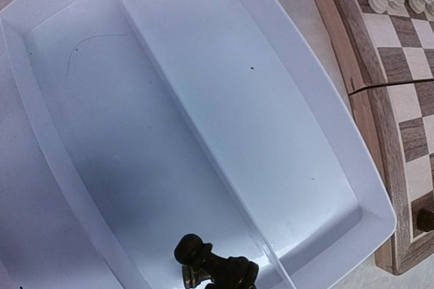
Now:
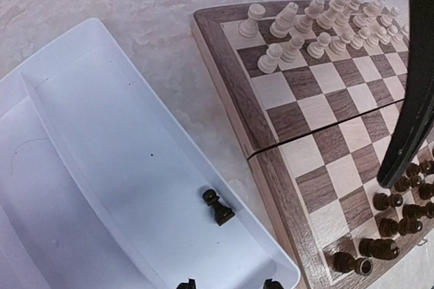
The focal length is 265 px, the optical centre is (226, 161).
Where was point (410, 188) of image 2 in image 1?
out of view
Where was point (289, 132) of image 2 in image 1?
[395, 75]
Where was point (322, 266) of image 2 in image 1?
[407, 220]
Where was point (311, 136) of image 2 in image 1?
[413, 85]
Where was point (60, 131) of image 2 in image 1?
[139, 28]
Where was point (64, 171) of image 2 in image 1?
[141, 74]
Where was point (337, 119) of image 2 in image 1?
[432, 76]
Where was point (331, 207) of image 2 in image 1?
[423, 160]
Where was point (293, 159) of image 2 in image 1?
[398, 103]
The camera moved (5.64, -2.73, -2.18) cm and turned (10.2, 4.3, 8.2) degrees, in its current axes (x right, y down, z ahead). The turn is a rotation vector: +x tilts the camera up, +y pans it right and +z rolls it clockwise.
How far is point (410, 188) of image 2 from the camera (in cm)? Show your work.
Match in image 1: out of view, so can't triangulate
Estimated depth ≈ 22.1 cm
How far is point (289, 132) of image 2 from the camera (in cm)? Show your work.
Match in image 1: (395, 75)
Lens distortion: too large to triangulate
Estimated depth ≈ 20.3 cm
